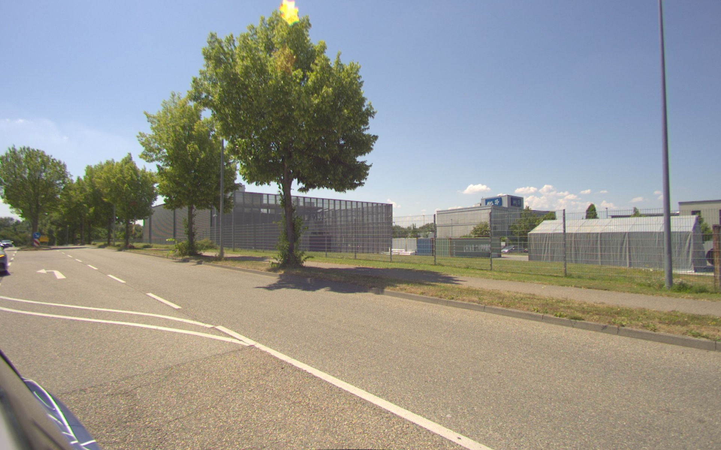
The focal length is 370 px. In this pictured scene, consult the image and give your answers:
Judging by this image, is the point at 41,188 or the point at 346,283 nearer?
the point at 346,283

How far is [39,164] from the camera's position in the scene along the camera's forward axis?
43592 mm

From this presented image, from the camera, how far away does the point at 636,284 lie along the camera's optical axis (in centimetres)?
1003

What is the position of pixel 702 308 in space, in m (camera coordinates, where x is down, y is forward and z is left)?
(1.48, 6.74, -6.26)

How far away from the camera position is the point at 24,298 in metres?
9.08

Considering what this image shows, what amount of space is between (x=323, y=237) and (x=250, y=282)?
10199 millimetres

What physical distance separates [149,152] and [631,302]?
21.7m

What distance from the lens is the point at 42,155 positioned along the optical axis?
42.4 m

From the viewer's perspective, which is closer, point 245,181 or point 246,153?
point 246,153

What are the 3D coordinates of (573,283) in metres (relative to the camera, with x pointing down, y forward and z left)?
(1.56, 10.03, -5.87)

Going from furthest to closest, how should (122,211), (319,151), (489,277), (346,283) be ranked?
(122,211), (319,151), (489,277), (346,283)

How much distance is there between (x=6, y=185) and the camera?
3870 centimetres

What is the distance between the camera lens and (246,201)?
171 feet

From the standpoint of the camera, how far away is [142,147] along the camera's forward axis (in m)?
20.8

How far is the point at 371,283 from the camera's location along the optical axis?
957 cm

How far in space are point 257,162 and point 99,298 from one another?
6569 millimetres

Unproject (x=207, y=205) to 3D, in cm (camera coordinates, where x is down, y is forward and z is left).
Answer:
(-101, 2172, 855)

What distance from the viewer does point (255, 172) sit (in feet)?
44.4

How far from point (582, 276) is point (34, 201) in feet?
174

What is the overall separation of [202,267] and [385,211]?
54.9 meters

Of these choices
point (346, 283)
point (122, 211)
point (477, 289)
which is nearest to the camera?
point (477, 289)

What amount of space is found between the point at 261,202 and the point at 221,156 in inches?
1282
